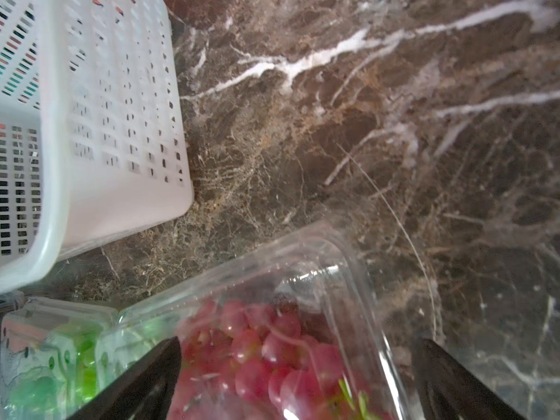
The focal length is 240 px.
### gripper pushed 2 centimeters where it points... still short of the white basket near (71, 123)?
Yep

### Do we move right or left to line up with the white basket?
Left

### Up or down, and how much, to bring the fingers in line with the white basket in the wrist camera picture?
Up 7.5 centimeters

